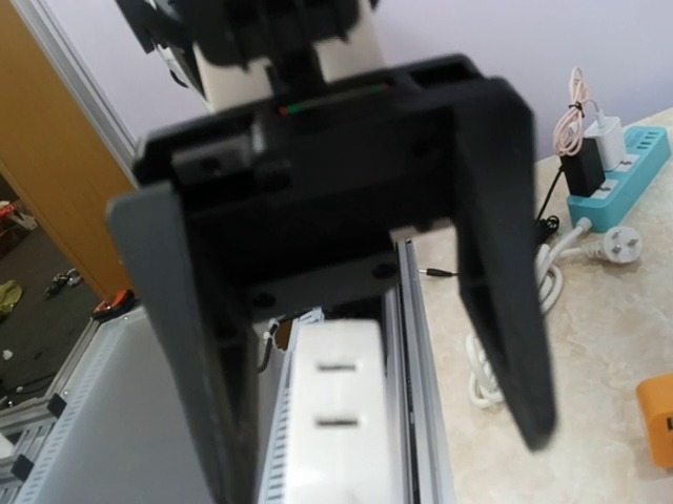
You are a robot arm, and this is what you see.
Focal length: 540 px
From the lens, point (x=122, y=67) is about 0.66m away.
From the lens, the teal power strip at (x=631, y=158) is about 0.52m away.
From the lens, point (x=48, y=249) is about 5.03m away.
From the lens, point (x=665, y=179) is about 0.51m away.
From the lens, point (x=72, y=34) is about 0.64m away.
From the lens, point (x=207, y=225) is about 0.15m away.
